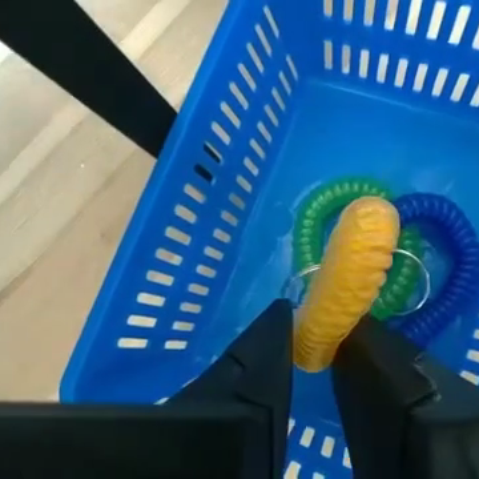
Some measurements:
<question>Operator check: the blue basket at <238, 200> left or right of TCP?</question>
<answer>left</answer>
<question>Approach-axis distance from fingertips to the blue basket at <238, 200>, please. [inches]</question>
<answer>2.4 in</answer>
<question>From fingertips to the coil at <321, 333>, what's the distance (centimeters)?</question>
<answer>2.2 cm</answer>
